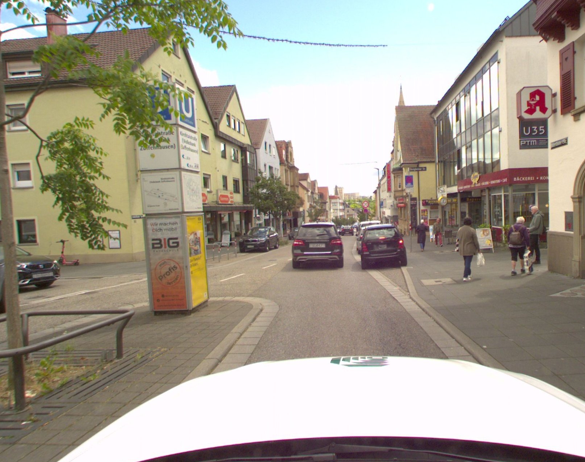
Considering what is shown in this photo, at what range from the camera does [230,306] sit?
6979 mm

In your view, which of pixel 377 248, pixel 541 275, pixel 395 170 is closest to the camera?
pixel 541 275

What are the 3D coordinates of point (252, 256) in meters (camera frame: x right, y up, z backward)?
(-2.12, -1.44, -20.82)

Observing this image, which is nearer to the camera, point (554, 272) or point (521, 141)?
point (554, 272)

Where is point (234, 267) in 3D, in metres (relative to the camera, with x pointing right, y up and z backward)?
(-2.22, -1.48, -15.01)

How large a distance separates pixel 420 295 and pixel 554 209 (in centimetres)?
447

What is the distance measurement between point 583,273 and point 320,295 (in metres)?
5.96

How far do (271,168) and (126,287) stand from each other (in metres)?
36.3

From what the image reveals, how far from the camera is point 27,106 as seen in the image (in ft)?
11.7

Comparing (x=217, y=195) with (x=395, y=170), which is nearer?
(x=217, y=195)

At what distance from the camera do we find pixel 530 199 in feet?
54.3

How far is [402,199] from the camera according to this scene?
35.7 m

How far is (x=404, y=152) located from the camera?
34.5 meters

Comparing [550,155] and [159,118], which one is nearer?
[159,118]

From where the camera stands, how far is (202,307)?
701 cm

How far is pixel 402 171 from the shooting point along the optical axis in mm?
36726

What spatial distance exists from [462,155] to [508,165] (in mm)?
7752

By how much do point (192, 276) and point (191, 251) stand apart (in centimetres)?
44

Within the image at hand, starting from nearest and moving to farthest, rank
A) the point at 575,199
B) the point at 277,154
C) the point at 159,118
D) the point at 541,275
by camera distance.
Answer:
the point at 159,118 → the point at 575,199 → the point at 541,275 → the point at 277,154

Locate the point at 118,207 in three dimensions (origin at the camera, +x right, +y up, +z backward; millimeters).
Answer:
(-2723, 376, -6266)

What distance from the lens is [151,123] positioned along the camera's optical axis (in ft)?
13.0

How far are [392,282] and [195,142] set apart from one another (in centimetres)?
590

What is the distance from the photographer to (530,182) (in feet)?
46.2
